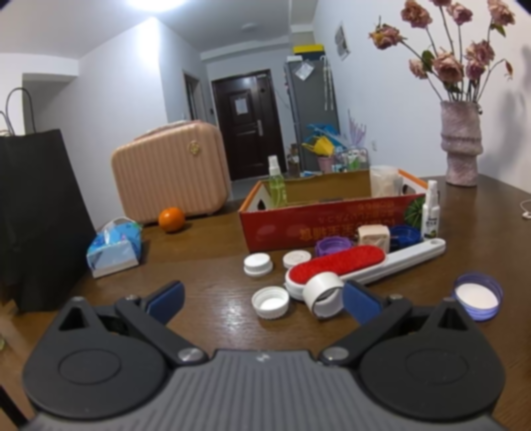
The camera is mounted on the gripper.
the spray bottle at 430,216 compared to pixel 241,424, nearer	pixel 241,424
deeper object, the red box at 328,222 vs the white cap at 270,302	the red box
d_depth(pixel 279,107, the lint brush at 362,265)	416.8 centimeters
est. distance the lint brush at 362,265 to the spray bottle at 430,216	14.6 centimeters
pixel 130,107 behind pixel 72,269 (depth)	207.2 centimeters
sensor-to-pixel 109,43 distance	212.2 centimeters
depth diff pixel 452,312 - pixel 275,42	-362.7 centimeters
